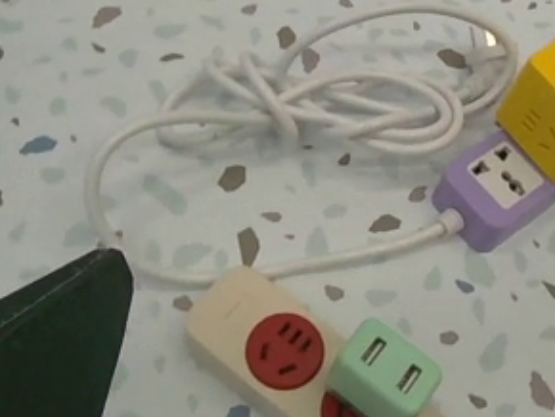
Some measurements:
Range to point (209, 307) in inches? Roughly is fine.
15
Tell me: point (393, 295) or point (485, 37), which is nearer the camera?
point (393, 295)
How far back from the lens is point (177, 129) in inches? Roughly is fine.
18
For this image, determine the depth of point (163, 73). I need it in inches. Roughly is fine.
18
